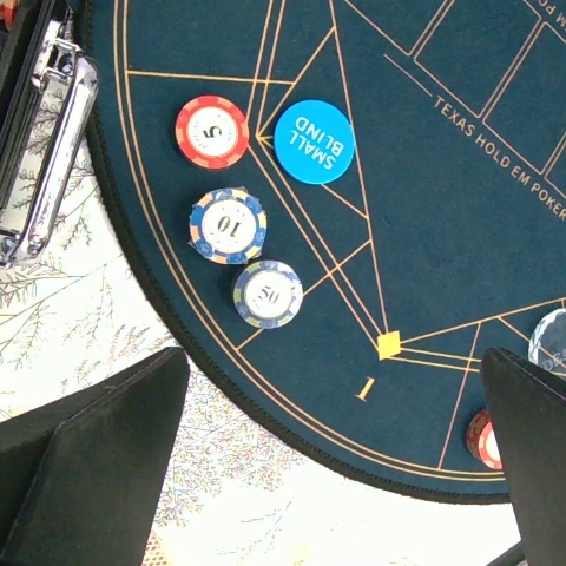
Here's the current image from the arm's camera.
Distance of the blue small-blind disc from the lens? Answer in a sentence.
Its depth is about 12.0 inches.
what is distance of the red chip at (211,124) to the camera
Tell me briefly.
Approximately 11.0 inches.
Estimate the red chip at (211,124)'s real width, not how big it looks in the image. Tell me briefly.
About 1.5 inches across.
Jaw opening for the blue small-blind disc? Tell me briefly.
roughly 2.0 inches
